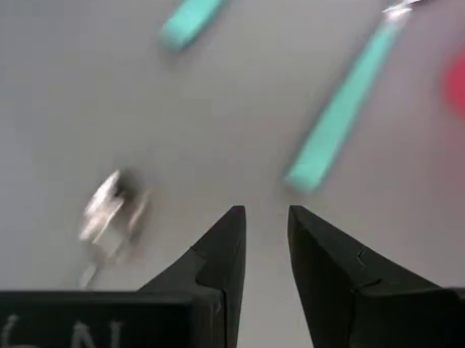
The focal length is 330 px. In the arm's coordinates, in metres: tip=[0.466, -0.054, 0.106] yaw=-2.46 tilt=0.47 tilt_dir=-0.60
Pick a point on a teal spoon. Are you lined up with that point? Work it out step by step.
Teal spoon: at (193, 15)
Going straight down, the gripper lands at: (282, 208)
Offset right in the picture ≈ -0.055 m
Offset up in the picture ≈ 0.122 m
Picture right, in the arm's axes = (cos(yaw), sin(yaw)) = (cos(-2.46), sin(-2.46)) = (-0.777, -0.630)
Picture up, in the arm's axes = (-sin(yaw), cos(yaw)) = (0.630, -0.777)
Move = offset right · picture right + offset up · picture up = -0.055 · (-0.777, -0.630) + 0.122 · (0.630, -0.777) = (0.120, -0.060) m
Goal = tip + move = (0.466, -0.054) + (0.120, -0.060) = (0.586, -0.114) m
Length of the move = √(0.120² + (-0.060)²) = 0.134 m
Lined up (within 0.02 m)? 0.134 ≥ 0.02, so no
